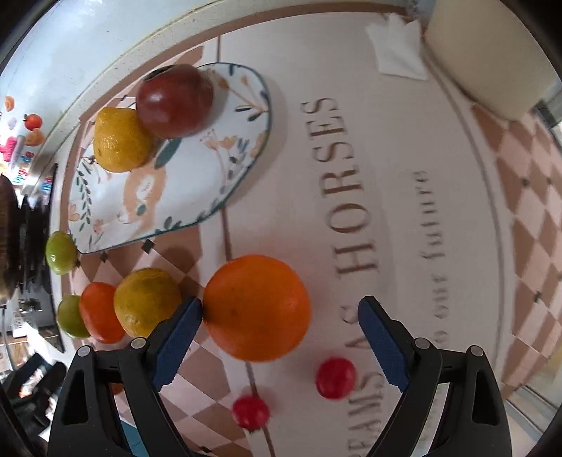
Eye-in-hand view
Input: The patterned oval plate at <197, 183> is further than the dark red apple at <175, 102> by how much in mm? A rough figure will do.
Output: About 43 mm.
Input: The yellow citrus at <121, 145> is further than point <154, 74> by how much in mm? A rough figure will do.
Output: About 23 mm.
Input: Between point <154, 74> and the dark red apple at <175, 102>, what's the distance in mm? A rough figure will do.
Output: About 38 mm, straight-line.
